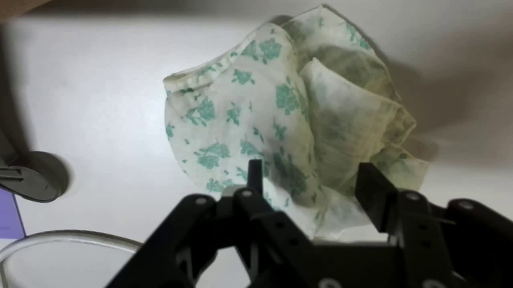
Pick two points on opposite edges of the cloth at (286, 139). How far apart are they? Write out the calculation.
Real span ≈ 14.9 cm
Opposite edges: (198, 187), (392, 82)
Span in the image = sqrt((392 - 198)^2 + (187 - 82)^2) = 221 px
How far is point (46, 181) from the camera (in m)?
0.240
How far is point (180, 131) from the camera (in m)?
0.185
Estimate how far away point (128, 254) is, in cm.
27.1
